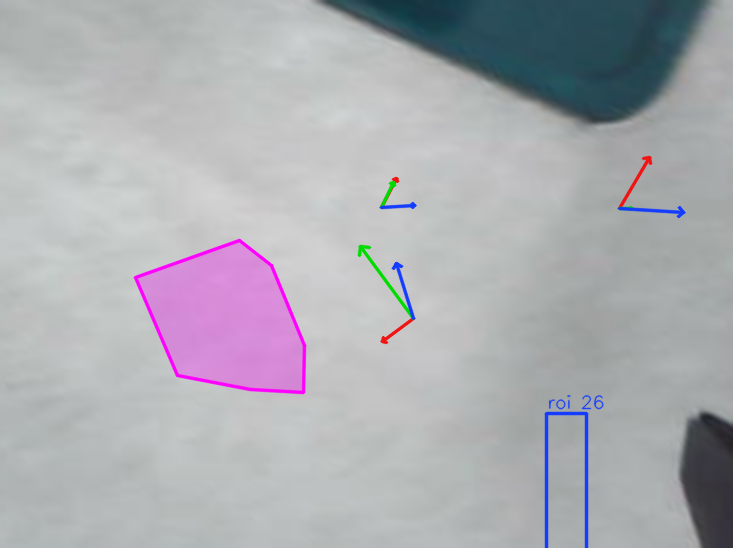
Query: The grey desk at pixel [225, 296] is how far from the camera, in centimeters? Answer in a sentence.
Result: It's 36.2 centimeters away.
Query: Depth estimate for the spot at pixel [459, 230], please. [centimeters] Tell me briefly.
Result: Approximately 36.7 centimeters.
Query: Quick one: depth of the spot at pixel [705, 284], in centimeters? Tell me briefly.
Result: Approximately 36.3 centimeters.
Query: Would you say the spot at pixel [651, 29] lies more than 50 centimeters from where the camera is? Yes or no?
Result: no
